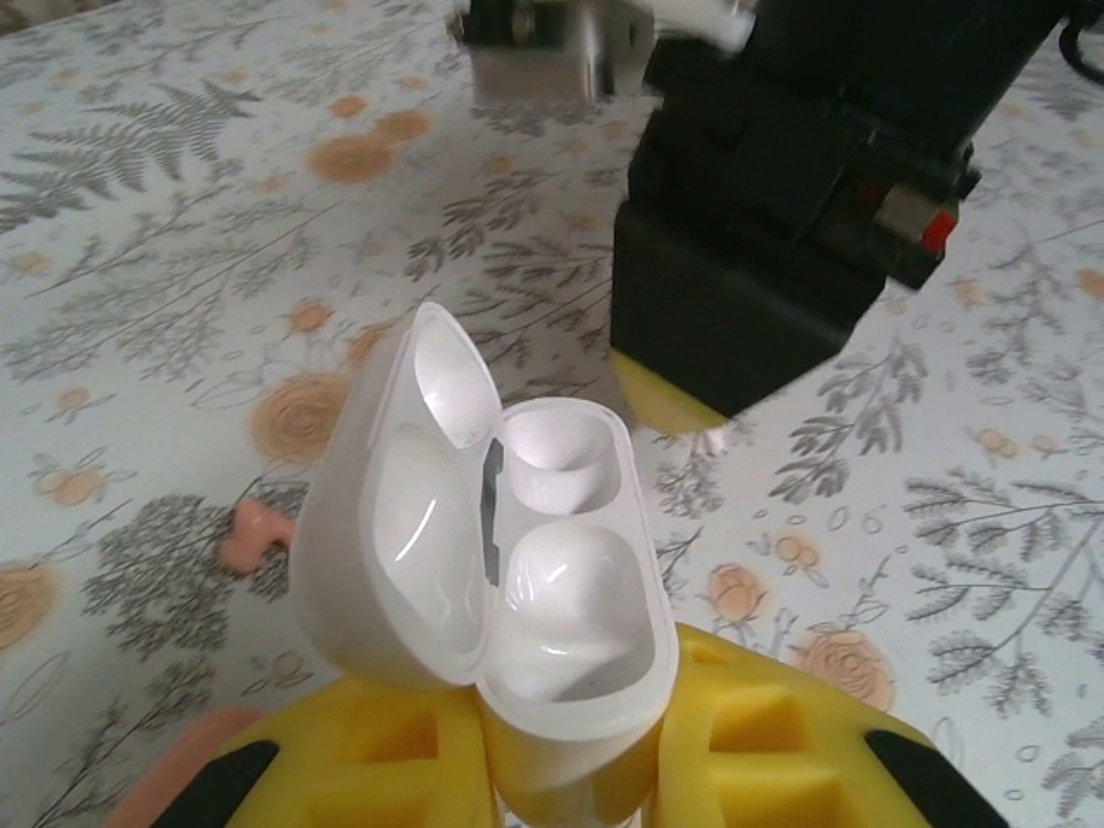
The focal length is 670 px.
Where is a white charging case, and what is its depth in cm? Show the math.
Location: (473, 544)
Opposite edges: (323, 461), (668, 603)
Apparent span = sqrt((668 - 323)**2 + (603 - 461)**2) = 373 px
True span ~ 4.0 cm
Depth = focal length * true span / apparent span = 670 * 4.0 / 373 = 7.2 cm
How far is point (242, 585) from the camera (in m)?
0.207
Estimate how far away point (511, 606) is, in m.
0.075
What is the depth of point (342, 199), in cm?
33.2
